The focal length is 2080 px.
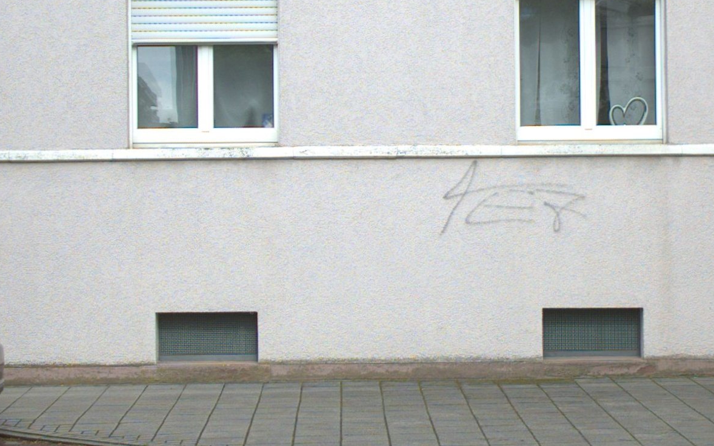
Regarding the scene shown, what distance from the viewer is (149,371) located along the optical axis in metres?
16.2

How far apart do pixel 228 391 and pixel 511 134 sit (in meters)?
2.97

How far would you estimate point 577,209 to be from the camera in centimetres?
1625

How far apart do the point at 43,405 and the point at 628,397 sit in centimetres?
423

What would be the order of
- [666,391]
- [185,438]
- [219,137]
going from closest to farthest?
[185,438] → [666,391] → [219,137]

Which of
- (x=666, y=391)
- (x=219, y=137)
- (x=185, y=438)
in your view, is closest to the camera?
(x=185, y=438)

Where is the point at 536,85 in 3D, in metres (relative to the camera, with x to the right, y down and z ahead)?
(1.43, -1.09, 16.56)

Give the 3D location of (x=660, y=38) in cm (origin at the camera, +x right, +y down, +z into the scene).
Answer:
(246, -149, 1685)

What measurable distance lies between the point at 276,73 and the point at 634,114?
2.93 m

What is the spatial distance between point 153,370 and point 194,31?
2.67 meters

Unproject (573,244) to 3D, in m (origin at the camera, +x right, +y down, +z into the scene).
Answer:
(1.70, 0.17, 16.25)

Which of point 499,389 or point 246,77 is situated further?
point 246,77

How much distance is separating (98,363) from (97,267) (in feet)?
2.44

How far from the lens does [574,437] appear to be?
42.5 feet

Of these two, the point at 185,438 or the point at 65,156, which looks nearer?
the point at 185,438

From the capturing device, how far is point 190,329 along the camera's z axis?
54.0 feet

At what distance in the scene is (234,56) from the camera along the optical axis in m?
16.7

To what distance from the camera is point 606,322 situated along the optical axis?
16.5 m

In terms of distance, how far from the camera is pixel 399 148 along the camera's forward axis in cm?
1625

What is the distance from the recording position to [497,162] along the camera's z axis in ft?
53.3

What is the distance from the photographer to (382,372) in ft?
53.2

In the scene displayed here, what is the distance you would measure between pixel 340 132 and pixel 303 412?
2.68 metres
